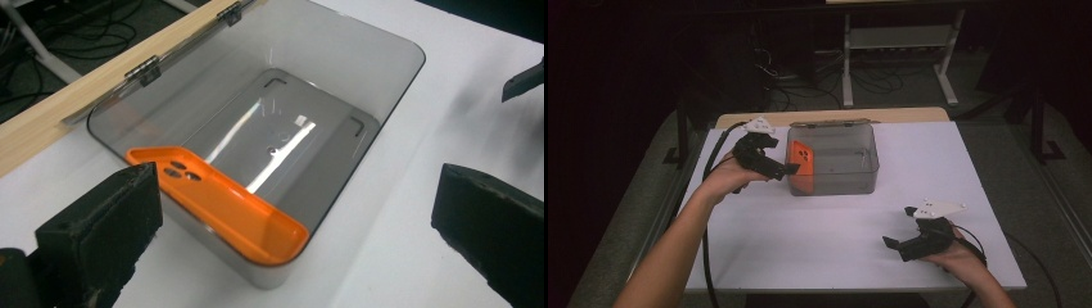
Prompt: How far is the surface at <335, 232> from me, looking through this camera?
Response: 25.1 centimetres

Prompt: Depth reading at the box at <377, 121>?
Response: 32.1 centimetres

Prompt: The orange phone case at <225, 205> to the box at <377, 121>, how far?
Response: 19.9 centimetres

Prompt: which of the surface at <16, 126> and the orange phone case at <225, 205> does the camera see from farther away
Response: the surface at <16, 126>

